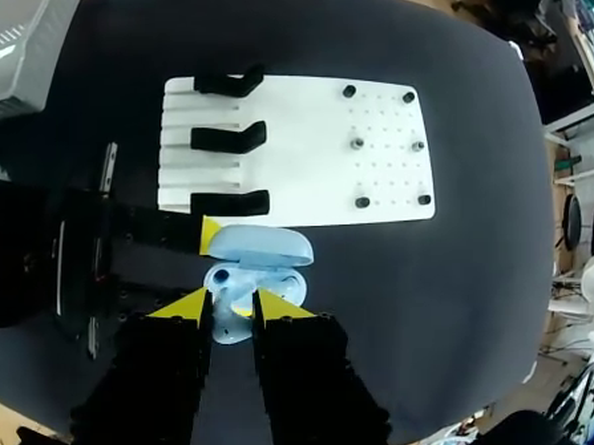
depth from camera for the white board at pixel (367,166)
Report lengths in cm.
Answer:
28.6 cm
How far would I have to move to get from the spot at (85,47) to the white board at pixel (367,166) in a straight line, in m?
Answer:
0.380 m
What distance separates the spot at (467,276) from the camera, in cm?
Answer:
31.5 cm
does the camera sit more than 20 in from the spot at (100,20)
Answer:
No
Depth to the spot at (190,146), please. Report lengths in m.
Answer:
0.231 m
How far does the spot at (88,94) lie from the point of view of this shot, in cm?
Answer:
23.2 cm
